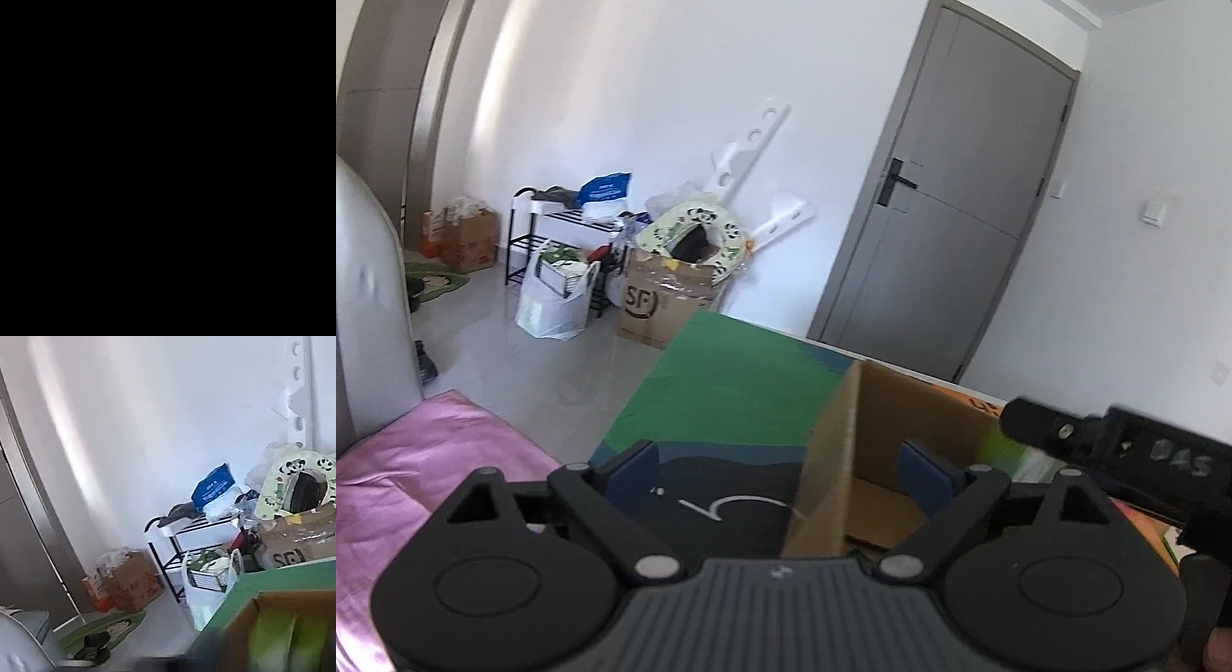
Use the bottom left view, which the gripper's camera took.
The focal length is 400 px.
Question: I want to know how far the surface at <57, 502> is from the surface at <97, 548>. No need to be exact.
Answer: Around 0.4 m

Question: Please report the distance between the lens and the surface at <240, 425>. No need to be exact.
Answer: Around 1.9 m

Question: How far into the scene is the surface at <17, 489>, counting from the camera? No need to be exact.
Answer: Around 2.7 m

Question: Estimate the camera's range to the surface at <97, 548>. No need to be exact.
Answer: Around 2.8 m

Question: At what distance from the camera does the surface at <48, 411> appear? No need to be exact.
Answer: Around 2.6 m

